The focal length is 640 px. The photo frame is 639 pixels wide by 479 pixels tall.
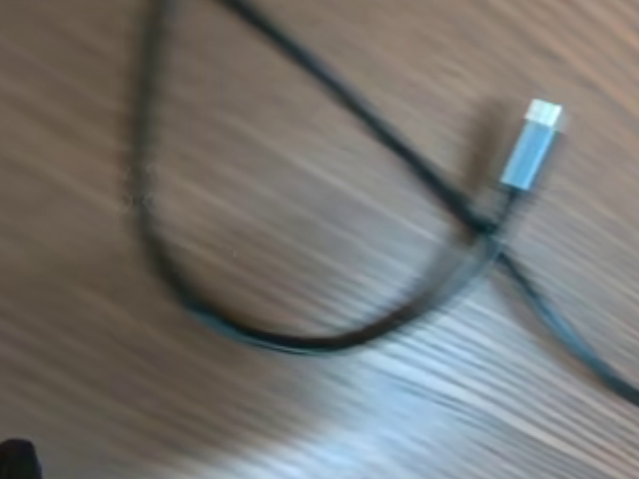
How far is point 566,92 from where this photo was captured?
0.739ft

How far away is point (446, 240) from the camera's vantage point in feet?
0.709

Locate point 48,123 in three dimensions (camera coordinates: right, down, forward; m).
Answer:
(-0.080, -0.034, 0.197)

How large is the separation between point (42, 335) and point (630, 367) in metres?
0.199

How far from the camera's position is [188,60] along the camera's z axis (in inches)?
8.04

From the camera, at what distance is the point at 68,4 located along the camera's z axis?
0.199 metres

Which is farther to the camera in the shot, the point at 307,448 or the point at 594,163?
the point at 594,163

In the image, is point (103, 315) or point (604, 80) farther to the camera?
point (604, 80)

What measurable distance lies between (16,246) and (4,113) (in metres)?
0.039

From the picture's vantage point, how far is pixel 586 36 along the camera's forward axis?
22.7 centimetres

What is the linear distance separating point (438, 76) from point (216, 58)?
73mm

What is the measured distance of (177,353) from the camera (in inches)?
7.90

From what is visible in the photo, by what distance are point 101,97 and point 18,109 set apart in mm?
24

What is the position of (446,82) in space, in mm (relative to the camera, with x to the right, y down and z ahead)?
(43, -53, 218)

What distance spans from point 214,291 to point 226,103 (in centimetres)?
5.9

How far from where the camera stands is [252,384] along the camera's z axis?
0.204 meters

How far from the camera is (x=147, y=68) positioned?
0.202 metres

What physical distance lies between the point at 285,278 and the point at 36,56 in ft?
0.326

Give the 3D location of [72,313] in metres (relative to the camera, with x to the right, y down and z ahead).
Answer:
(-0.073, 0.022, 0.196)

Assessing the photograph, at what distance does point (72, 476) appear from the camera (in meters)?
0.194

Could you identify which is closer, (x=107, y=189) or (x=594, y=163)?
(x=107, y=189)
